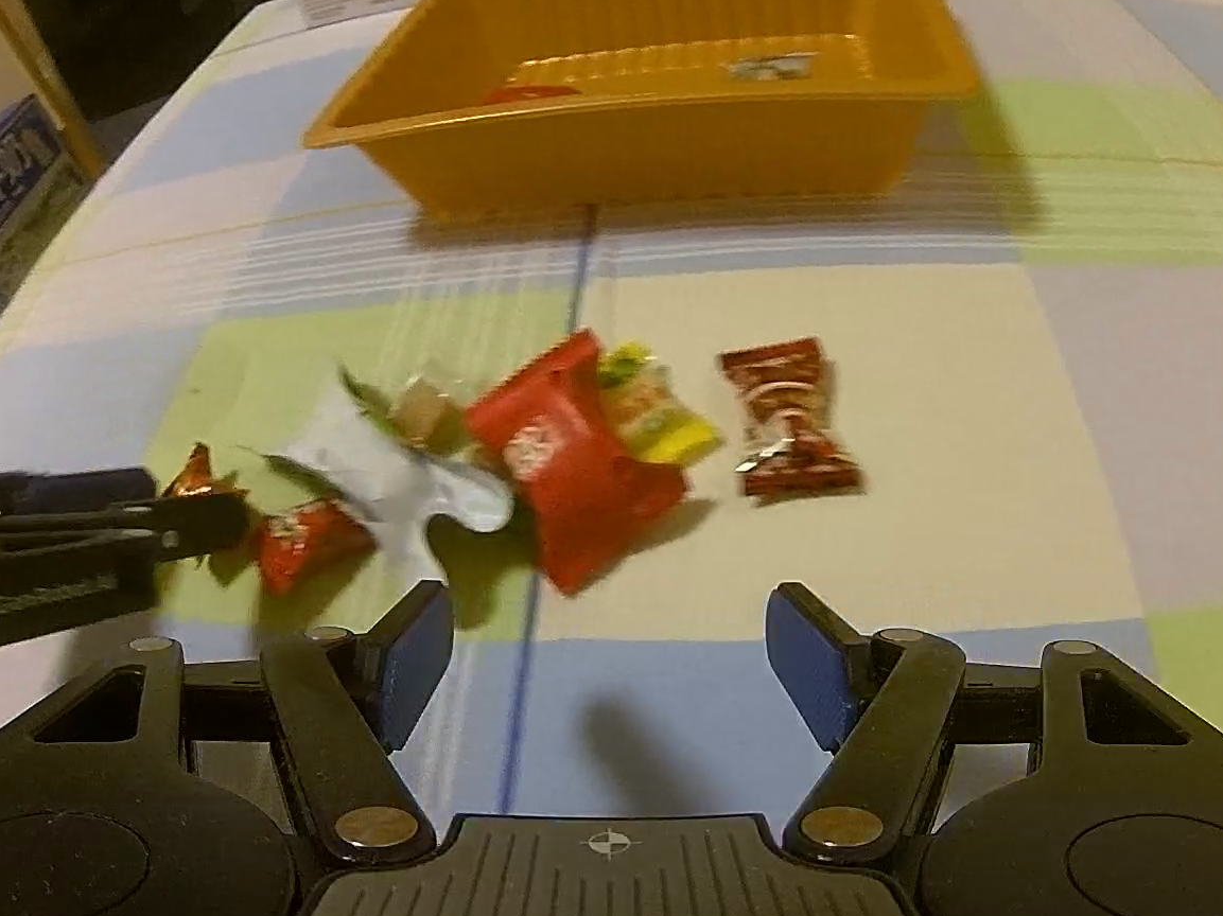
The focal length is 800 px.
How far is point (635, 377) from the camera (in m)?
0.25
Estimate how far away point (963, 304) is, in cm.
26.3
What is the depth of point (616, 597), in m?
0.22
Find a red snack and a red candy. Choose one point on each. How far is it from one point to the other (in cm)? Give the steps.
Red snack: pixel (589, 495), depth ≈ 21.4 cm
Red candy: pixel (318, 533), depth ≈ 23.4 cm
Offset in the image plane ≈ 8.6 cm
Depth offset = 23.4 − 21.4 = 2.0 cm
Total distance = √(offset in the image plane² + depth offset²) = √(8.6² + 2.0²) = 8.8 cm
